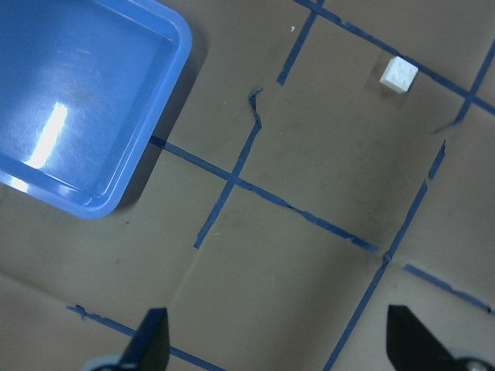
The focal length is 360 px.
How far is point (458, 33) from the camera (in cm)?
46.7
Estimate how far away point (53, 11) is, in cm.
42.1
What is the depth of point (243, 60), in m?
0.446
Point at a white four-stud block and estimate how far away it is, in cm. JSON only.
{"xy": [399, 73], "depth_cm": 44.4}
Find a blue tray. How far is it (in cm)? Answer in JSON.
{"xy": [91, 67], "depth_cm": 43.0}
